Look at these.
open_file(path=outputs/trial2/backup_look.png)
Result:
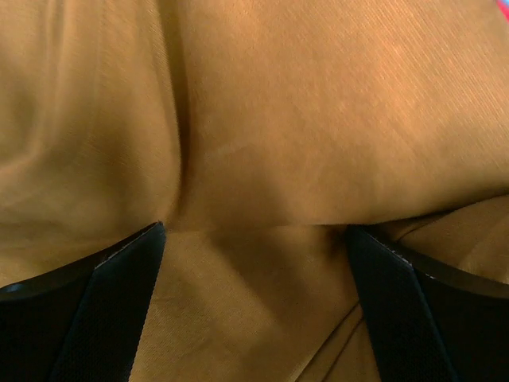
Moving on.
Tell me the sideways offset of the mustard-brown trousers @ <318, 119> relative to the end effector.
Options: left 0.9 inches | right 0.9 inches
right 0.9 inches
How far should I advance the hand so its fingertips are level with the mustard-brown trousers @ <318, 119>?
0.3 inches.
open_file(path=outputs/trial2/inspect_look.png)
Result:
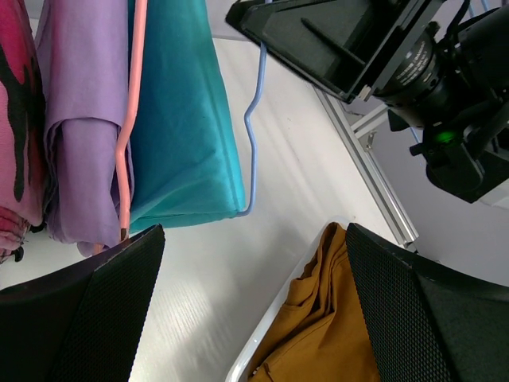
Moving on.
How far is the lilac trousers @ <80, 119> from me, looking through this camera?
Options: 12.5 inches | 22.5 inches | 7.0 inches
7.0 inches
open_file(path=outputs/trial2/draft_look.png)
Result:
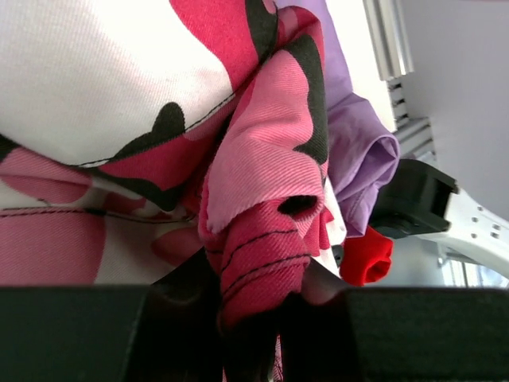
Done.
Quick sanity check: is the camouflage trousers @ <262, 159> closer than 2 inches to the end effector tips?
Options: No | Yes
No
